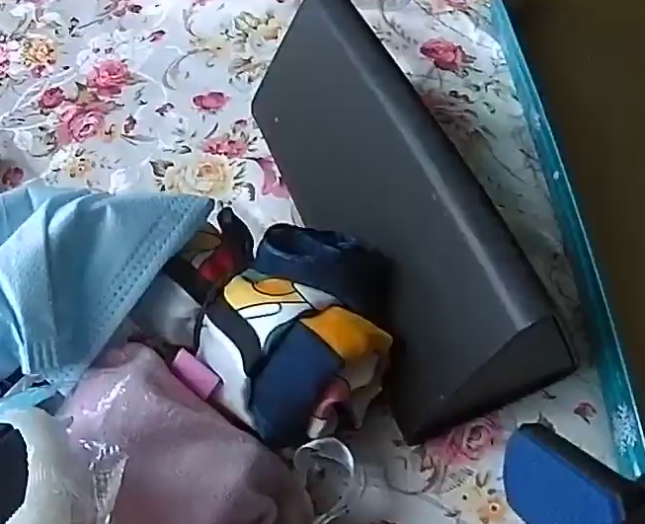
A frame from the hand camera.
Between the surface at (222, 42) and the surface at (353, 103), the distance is 13.0 cm.
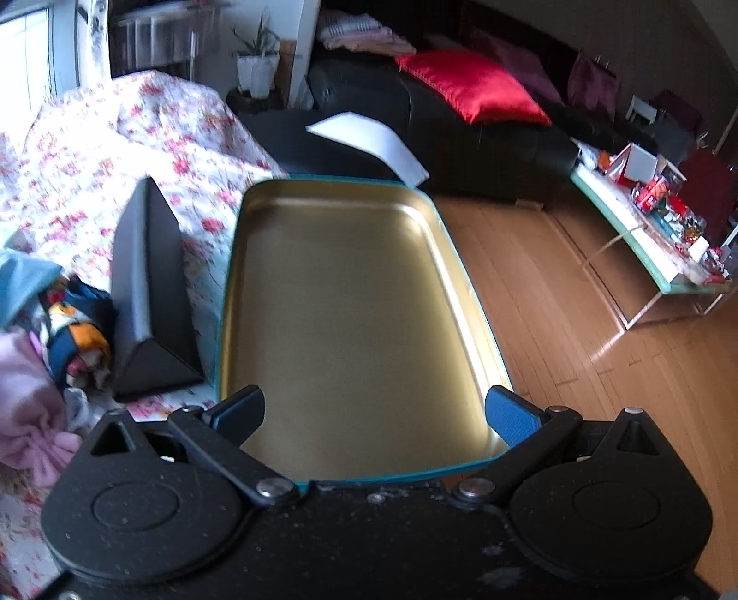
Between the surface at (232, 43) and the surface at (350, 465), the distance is 115.6 cm.
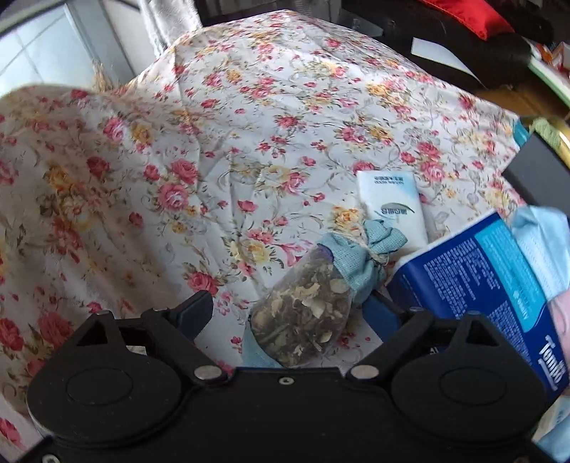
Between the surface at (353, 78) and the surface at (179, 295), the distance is 33.4 cm.
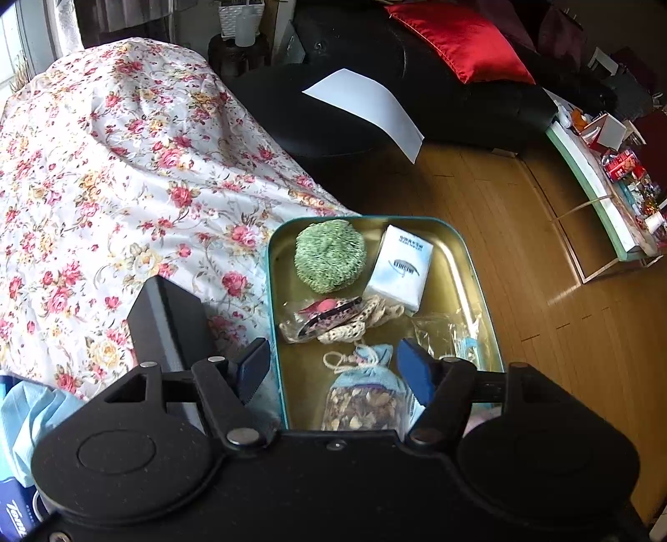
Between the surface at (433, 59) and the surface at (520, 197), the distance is 63.1 cm.
